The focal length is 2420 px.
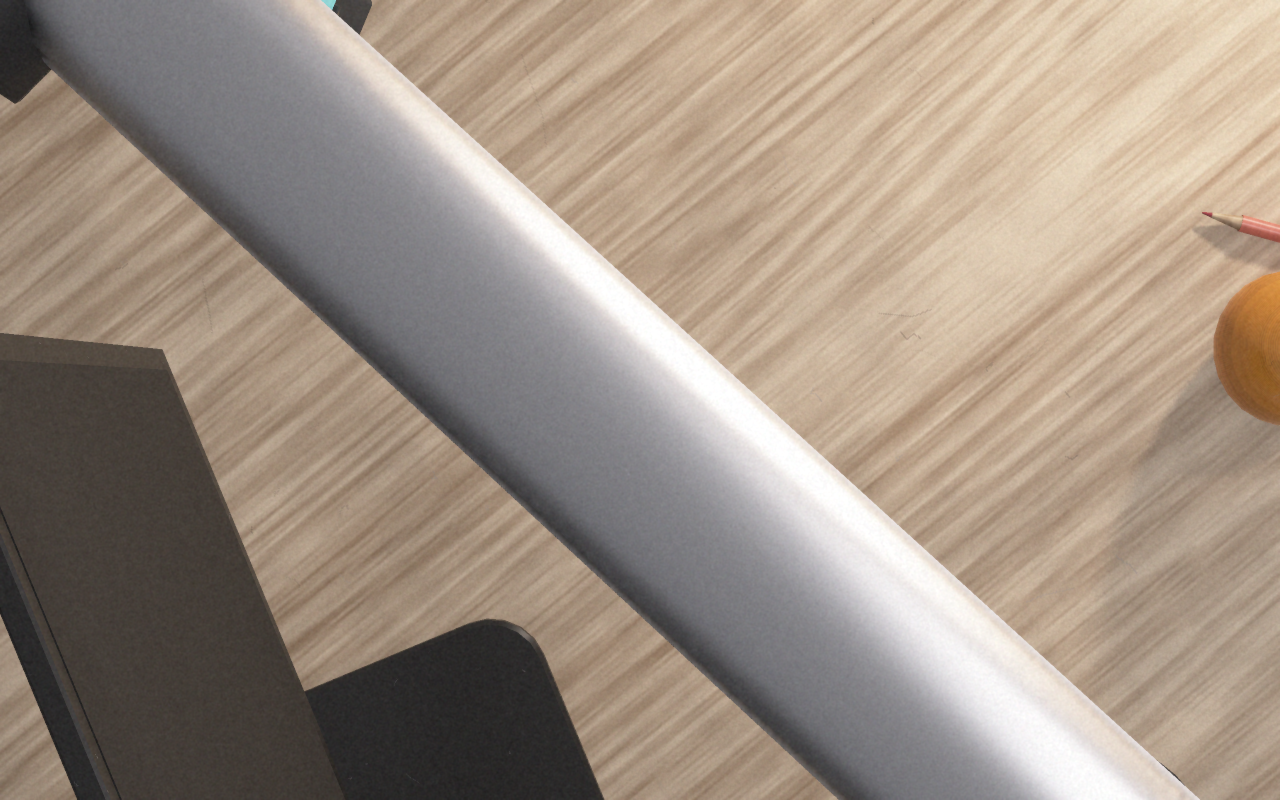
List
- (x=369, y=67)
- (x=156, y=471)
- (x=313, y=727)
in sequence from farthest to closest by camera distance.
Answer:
(x=313, y=727) → (x=156, y=471) → (x=369, y=67)

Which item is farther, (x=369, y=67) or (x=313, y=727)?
(x=313, y=727)

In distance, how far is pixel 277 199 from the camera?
545 millimetres

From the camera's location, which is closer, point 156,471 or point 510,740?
point 156,471

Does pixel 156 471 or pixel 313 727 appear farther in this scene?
pixel 313 727

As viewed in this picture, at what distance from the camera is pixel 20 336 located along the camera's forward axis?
0.726m

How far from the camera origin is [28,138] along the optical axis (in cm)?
108.7

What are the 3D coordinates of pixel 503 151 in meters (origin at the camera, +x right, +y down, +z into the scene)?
(-0.061, -0.111, 1.087)

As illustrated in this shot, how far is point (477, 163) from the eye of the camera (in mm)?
553

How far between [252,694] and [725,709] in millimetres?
301

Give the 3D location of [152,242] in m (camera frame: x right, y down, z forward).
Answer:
(-0.219, -0.071, 1.087)

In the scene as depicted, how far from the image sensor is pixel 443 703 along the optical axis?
1.077m

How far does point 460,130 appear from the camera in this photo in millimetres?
564

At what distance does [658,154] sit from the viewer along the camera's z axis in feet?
3.565

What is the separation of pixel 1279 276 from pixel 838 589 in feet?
1.882

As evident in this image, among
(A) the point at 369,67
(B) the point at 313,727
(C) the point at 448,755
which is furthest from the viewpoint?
(C) the point at 448,755

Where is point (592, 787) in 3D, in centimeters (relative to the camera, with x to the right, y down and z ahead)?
(-2.1, 17.2, 107.7)

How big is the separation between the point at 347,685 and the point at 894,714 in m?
0.586

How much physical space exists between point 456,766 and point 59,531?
1.403 ft

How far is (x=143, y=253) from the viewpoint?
1087 millimetres

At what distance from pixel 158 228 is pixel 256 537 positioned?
0.477 feet

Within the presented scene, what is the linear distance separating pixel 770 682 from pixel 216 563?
15.24 inches

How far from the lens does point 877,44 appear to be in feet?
3.565
